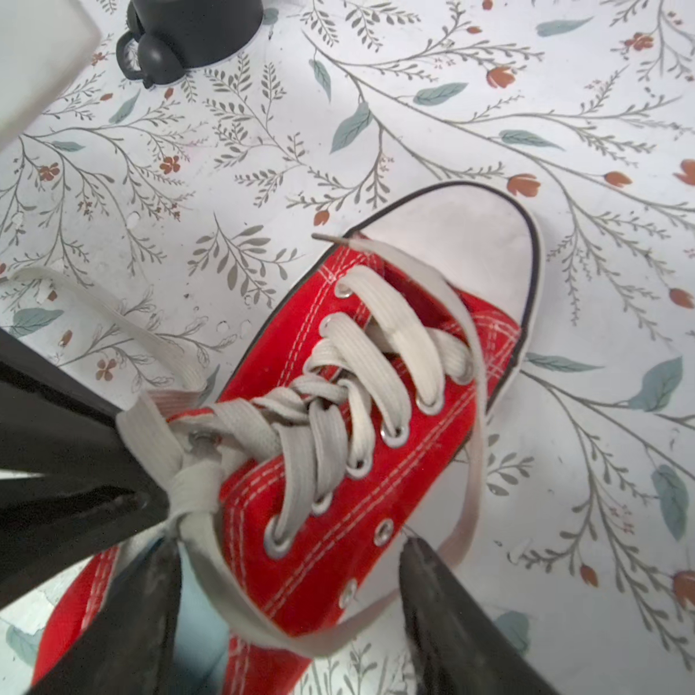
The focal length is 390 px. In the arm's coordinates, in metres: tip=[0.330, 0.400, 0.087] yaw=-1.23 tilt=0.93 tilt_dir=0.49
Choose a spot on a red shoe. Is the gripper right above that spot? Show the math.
Red shoe: at (370, 348)
Where the gripper would land: (294, 561)
Error right in the image ≈ 0.022 m
Error up in the image ≈ 0.054 m
Image right, in the arm's axes = (cos(yaw), sin(yaw)) = (cos(-1.23), sin(-1.23)) = (0.334, -0.942)
Image up, in the arm's axes = (-sin(yaw), cos(yaw)) = (0.942, 0.334)
Move = error right * image right + error up * image up = 0.022 * (0.334, -0.942) + 0.054 * (0.942, 0.334) = (0.058, -0.003) m
Goal = tip + move = (0.330, 0.400) + (0.058, -0.003) = (0.388, 0.397) m
Length of the move = sqrt(0.058^2 + (-0.003)^2) = 0.058 m
Lined up (within 0.02 m)? 0.058 >= 0.02, so no
